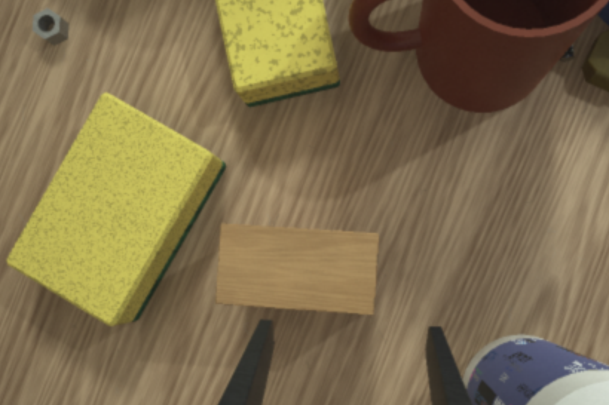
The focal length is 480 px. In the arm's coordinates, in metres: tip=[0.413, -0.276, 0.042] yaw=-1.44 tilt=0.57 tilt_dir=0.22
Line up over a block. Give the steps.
Block: at (297, 269)
Where the gripper would land: (362, 310)
Gap right in the picture ≈ -0.029 m
Gap up in the picture ≈ 0.023 m
Picture right, in the arm's axes = (cos(yaw), sin(yaw)) = (cos(-1.44), sin(-1.44)) = (0.130, -0.991)
Picture up, in the arm's axes = (-sin(yaw), cos(yaw)) = (0.991, 0.130)
Move = gap right * picture right + gap up * picture up = -0.029 * (0.130, -0.991) + 0.023 * (0.991, 0.130) = (0.019, 0.032) m
Target = tip + move = (0.413, -0.276) + (0.019, 0.032) = (0.432, -0.244) m
Distance to move = sqrt(0.019^2 + 0.032^2) = 0.037 m
Already lined up (within 0.02 m)? 0.037 >= 0.02, so no
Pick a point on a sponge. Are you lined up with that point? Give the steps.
Sponge: at (116, 212)
Where the gripper would land: (362, 310)
Gap right in the picture ≈ -0.133 m
Gap up in the picture ≈ 0.049 m
Picture right, in the arm's axes = (cos(yaw), sin(yaw)) = (cos(-1.44), sin(-1.44)) = (0.130, -0.991)
Picture up, in the arm's axes = (-sin(yaw), cos(yaw)) = (0.991, 0.130)
Move = gap right * picture right + gap up * picture up = -0.133 * (0.130, -0.991) + 0.049 * (0.991, 0.130) = (0.031, 0.138) m
Target = tip + move = (0.413, -0.276) + (0.031, 0.138) = (0.444, -0.138) m
Distance to move = sqrt(0.031^2 + 0.138^2) = 0.141 m
Lined up (within 0.02 m)? 0.141 >= 0.02, so no
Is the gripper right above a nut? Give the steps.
Nut: at (46, 21)
Where the gripper would land: (362, 310)
Gap right in the picture ≈ -0.195 m
Gap up in the picture ≈ 0.164 m
Picture right, in the arm's axes = (cos(yaw), sin(yaw)) = (cos(-1.44), sin(-1.44)) = (0.130, -0.991)
Picture up, in the arm's axes = (-sin(yaw), cos(yaw)) = (0.991, 0.130)
Move = gap right * picture right + gap up * picture up = -0.195 * (0.130, -0.991) + 0.164 * (0.991, 0.130) = (0.137, 0.215) m
Target = tip + move = (0.413, -0.276) + (0.137, 0.215) = (0.550, -0.061) m
Distance to move = sqrt(0.137^2 + 0.215^2) = 0.255 m
Lined up (within 0.02 m)? 0.255 >= 0.02, so no
